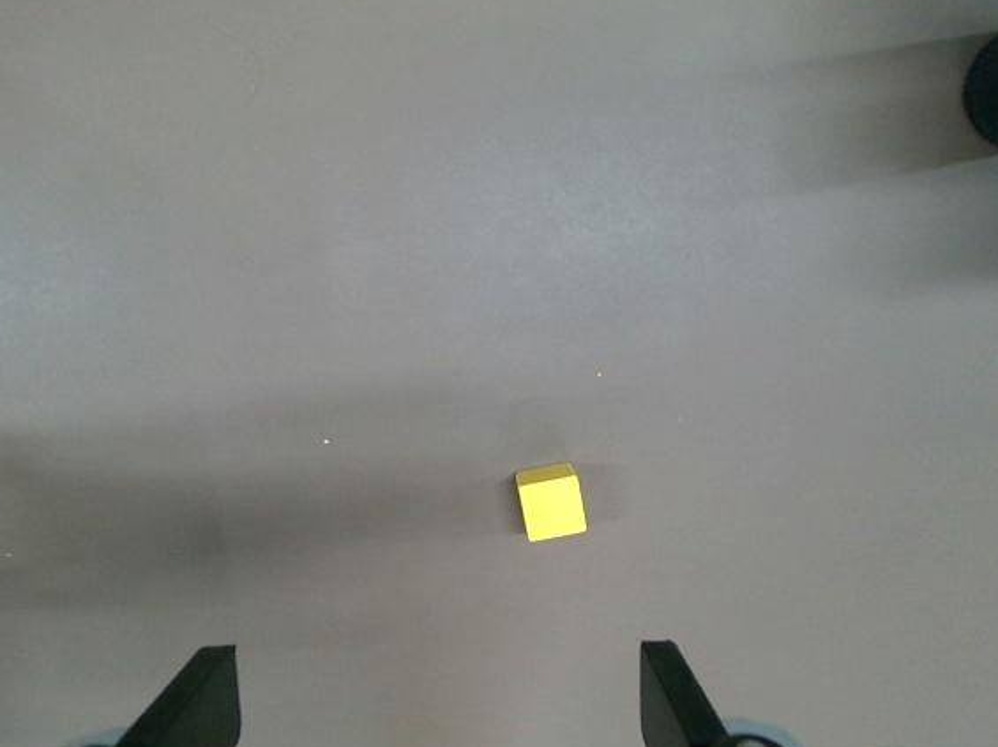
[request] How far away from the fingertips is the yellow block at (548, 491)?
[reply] 40.5 cm.
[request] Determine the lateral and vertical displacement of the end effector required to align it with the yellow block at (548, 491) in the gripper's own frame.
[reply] Right: 6.7 cm / down: 5.6 cm.
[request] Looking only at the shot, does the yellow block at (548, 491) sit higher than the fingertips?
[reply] Yes.
